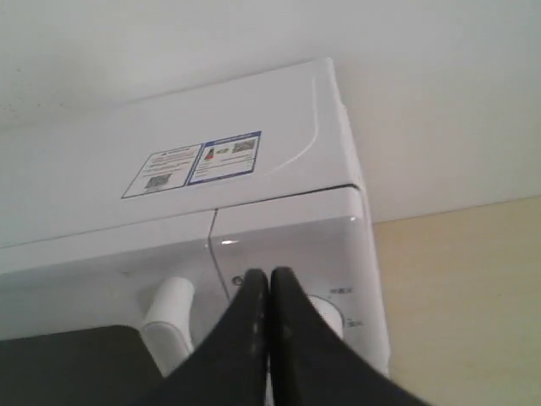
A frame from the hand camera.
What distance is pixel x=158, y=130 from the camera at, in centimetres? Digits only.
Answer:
40.4
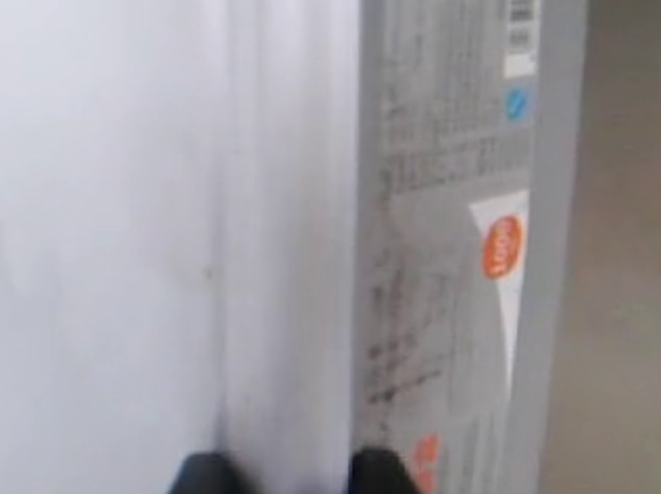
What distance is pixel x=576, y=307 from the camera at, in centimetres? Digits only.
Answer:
24.3
